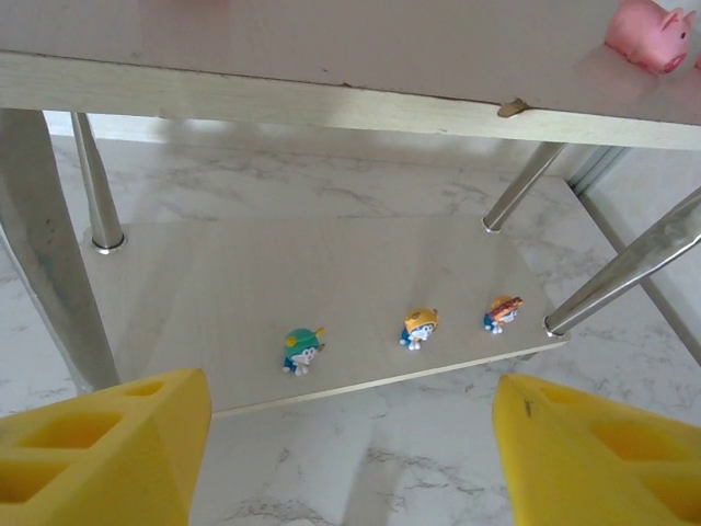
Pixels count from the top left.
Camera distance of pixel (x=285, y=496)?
37 cm
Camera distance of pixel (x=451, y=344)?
44 cm
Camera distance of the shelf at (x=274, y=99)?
13 cm
